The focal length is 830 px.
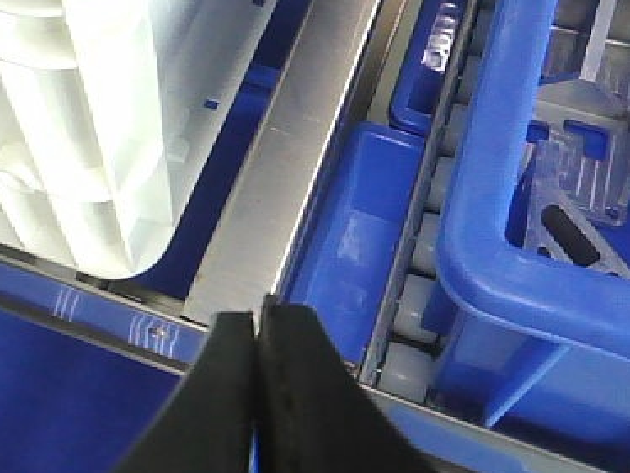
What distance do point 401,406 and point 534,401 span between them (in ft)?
0.178

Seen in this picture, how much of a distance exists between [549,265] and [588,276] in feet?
0.036

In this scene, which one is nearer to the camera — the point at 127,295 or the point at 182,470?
the point at 182,470

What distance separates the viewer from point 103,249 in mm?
378

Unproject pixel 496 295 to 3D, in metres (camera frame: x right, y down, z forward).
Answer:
(0.051, 0.016, 0.244)

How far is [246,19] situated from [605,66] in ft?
0.696

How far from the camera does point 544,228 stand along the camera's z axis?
0.366 metres

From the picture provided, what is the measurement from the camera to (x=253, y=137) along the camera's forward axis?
1.356 feet

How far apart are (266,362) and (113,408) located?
0.806 meters

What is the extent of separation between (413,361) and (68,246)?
16.3 cm

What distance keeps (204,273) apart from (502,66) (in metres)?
0.162

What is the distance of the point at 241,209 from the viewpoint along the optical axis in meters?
0.392

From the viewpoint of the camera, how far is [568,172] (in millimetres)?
473

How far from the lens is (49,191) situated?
0.328 m

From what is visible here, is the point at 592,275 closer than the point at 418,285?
Yes

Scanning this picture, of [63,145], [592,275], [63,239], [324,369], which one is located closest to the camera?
[324,369]

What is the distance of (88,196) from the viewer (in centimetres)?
32.7

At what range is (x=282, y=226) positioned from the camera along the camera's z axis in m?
0.390

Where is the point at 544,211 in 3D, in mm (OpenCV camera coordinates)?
(97, -11, 364)

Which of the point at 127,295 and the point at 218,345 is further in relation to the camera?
the point at 127,295

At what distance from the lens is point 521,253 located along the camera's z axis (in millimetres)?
250

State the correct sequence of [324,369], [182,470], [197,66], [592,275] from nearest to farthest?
1. [182,470]
2. [324,369]
3. [592,275]
4. [197,66]

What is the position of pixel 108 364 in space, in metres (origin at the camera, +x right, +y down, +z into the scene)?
(-0.213, 0.132, 0.876)
